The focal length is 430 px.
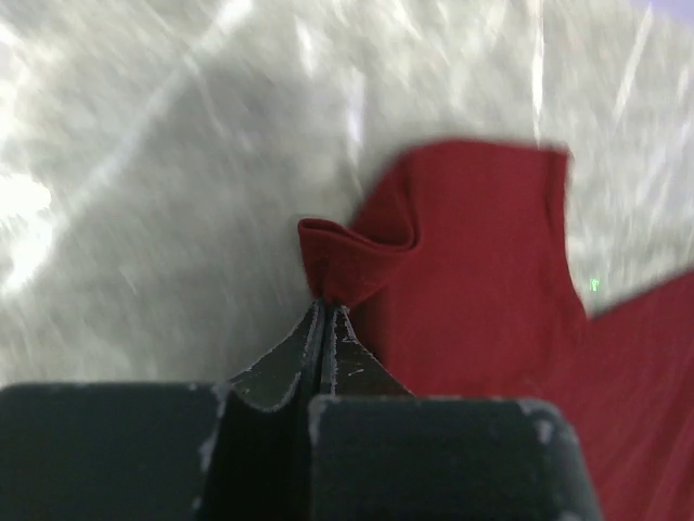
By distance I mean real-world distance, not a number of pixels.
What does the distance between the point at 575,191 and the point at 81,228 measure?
222 mm

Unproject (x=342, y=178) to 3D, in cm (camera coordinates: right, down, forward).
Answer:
(-0.1, -3.1, 15.3)

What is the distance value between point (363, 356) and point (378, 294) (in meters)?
0.071

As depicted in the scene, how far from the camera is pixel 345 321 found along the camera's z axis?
0.405ft

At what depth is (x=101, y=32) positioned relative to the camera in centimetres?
11.1

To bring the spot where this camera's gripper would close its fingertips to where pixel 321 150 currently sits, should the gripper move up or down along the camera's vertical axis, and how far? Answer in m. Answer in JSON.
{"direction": "up", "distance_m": 0.057}

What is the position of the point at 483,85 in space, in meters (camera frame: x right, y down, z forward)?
(0.058, -0.075, 0.178)

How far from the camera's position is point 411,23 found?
15.6cm

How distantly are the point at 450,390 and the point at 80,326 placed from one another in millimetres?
150

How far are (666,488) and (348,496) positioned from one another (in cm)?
41.8

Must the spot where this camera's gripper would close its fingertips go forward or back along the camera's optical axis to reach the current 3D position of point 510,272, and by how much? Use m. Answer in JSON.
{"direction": "forward", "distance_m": 0.054}

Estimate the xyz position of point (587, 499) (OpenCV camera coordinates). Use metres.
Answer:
(0.017, 0.016, 0.029)

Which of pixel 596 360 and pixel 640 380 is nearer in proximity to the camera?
pixel 596 360

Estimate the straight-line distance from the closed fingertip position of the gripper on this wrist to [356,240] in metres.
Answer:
0.028

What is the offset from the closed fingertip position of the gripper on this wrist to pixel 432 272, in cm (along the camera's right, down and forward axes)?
(4.2, -1.4, 2.9)

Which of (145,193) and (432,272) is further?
(432,272)

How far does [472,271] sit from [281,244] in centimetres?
9.1

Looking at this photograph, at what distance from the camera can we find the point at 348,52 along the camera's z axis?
5.74 inches

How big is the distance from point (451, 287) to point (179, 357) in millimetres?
113

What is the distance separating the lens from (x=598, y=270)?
0.804 ft

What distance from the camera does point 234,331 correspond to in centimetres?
14.4

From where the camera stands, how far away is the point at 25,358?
0.116 m

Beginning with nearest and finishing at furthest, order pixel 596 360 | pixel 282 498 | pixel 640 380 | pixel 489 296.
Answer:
1. pixel 282 498
2. pixel 489 296
3. pixel 596 360
4. pixel 640 380

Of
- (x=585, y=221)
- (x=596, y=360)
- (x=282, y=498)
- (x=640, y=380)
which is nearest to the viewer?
(x=282, y=498)

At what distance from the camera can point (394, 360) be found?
6.90 inches

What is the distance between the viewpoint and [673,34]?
0.239m

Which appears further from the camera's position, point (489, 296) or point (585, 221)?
point (585, 221)
